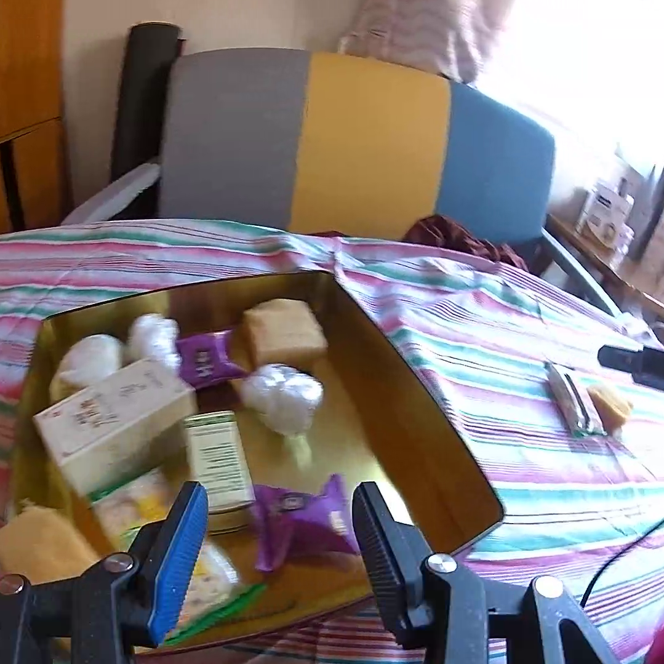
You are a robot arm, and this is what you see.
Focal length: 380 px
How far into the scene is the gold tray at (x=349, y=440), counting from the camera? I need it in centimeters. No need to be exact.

28 cm

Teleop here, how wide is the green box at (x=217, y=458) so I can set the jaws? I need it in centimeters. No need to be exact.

3 cm

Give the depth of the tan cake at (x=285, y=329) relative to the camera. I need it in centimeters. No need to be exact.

31 cm

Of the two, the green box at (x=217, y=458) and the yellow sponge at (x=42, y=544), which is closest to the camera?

the yellow sponge

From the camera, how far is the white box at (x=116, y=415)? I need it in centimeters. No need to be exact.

21 cm

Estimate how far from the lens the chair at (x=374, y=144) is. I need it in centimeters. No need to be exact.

79 cm

